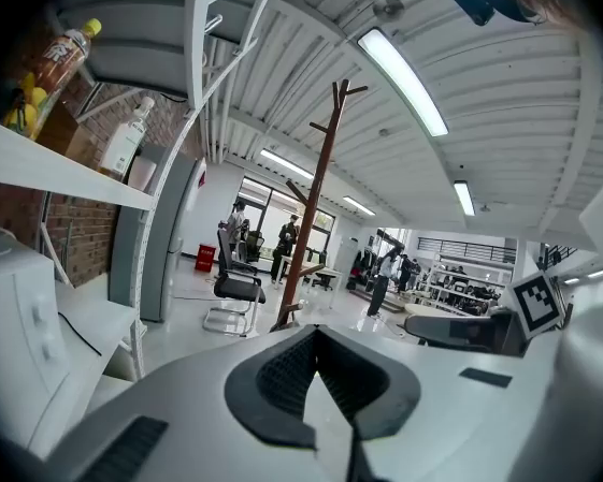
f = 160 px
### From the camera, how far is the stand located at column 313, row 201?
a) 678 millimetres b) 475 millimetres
b) 475 millimetres

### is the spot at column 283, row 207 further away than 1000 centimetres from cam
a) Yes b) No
b) No

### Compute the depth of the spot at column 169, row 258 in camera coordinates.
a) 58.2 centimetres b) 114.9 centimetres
b) 114.9 centimetres

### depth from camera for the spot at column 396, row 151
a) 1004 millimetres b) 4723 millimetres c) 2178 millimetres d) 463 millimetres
c) 2178 millimetres

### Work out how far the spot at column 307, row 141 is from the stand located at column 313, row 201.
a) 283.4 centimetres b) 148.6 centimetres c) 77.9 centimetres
a) 283.4 centimetres

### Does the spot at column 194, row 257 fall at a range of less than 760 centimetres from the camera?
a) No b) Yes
b) Yes

